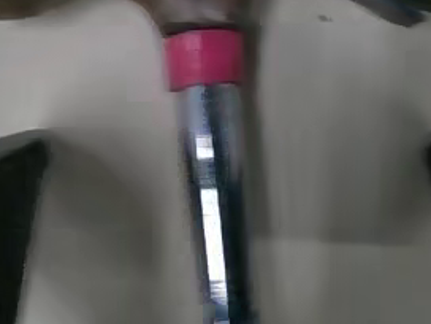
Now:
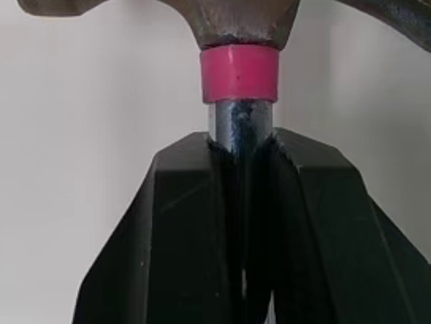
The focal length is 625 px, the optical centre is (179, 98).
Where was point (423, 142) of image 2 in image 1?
[357, 192]
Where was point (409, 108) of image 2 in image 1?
[348, 149]
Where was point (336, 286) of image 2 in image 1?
on the gripper
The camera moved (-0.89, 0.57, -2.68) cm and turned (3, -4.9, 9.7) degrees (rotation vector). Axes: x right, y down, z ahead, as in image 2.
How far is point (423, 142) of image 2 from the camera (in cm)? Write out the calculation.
In image 1: (357, 192)
Lens distortion: small
Without the rotation = (357, 192) rotated by (-3, 4.9, -9.7) degrees = (435, 192)
Parallax in y = 192 - 142 = 50 px
Pixels from centre = 192 - 98 = 94 px
Depth = (focal length * move down - pixels from centre * move ahead) / parallax = (625 * 0.57 - 94 * (-2.68)) / 50 = (356.25 - (-251.92)) / 50 = 608.17 / 50 = 12.2 cm
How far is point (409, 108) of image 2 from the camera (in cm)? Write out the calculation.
In image 1: (348, 149)
Lens distortion: small
Without the rotation = (348, 149) rotated by (-3, 4.9, -9.7) degrees = (417, 149)
Parallax in y = 149 - 108 = 41 px
Pixels from centre = 149 - 98 = 51 px
Depth = (focal length * move down - pixels from centre * move ahead) / parallax = (625 * 0.57 - 51 * (-2.68)) / 41 = (356.25 - (-136.68)) / 41 = 492.93 / 41 = 12.0 cm
